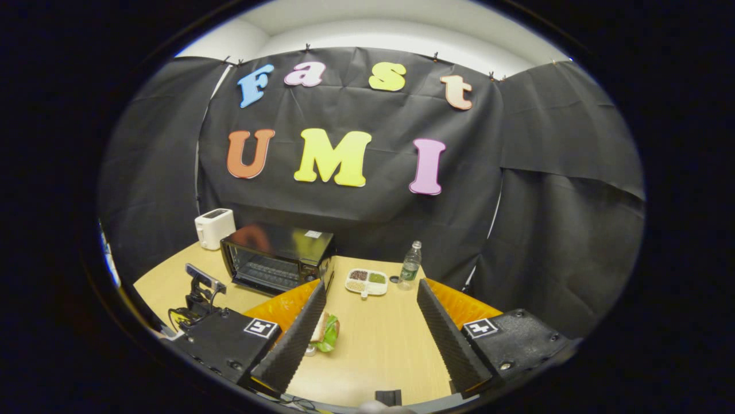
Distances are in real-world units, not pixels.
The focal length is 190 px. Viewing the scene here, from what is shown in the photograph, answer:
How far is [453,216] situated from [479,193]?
0.204 meters

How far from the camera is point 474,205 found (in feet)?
2.860

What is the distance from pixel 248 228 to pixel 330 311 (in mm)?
454

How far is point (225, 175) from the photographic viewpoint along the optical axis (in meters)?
0.846

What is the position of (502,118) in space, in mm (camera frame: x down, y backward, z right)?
(-621, -737, 792)

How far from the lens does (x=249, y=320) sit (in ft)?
0.203

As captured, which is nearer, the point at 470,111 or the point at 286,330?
the point at 286,330

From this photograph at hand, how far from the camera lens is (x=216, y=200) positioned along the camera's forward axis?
2.893ft

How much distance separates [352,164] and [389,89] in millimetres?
509

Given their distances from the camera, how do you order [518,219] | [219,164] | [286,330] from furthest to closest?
1. [219,164]
2. [518,219]
3. [286,330]

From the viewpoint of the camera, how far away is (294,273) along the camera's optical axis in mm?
615

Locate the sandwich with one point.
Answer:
(327, 333)

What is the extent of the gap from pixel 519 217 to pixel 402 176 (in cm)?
64.8

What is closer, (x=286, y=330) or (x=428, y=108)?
(x=286, y=330)

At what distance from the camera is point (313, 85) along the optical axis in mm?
733

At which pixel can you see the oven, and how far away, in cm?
(275, 256), 45.4 cm

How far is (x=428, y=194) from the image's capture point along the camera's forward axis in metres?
0.871

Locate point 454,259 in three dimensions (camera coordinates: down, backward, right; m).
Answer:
(0.308, -0.937, 0.484)

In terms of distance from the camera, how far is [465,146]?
2.670 feet
